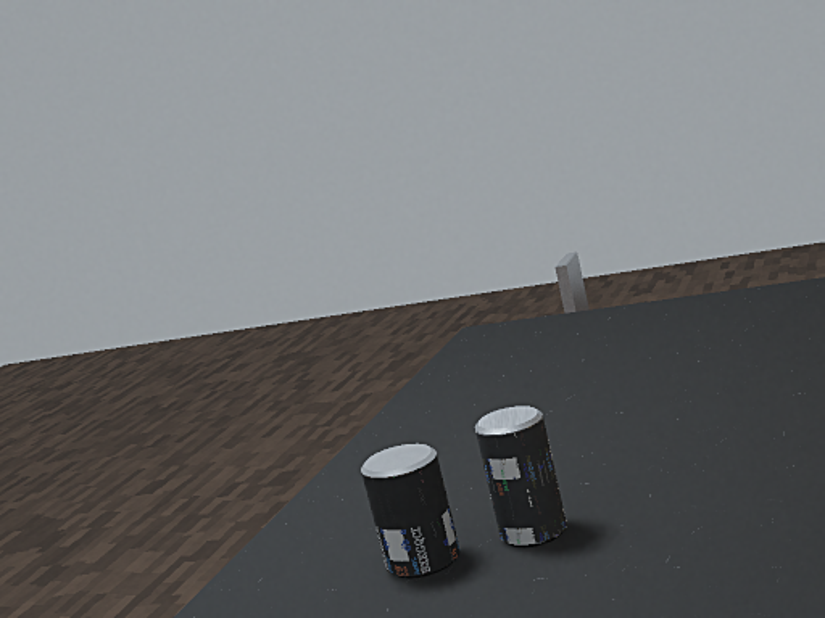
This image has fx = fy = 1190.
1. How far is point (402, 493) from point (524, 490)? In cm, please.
11.5 cm
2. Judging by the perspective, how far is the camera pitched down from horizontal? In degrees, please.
12°
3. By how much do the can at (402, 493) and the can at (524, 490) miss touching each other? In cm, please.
4.1 cm
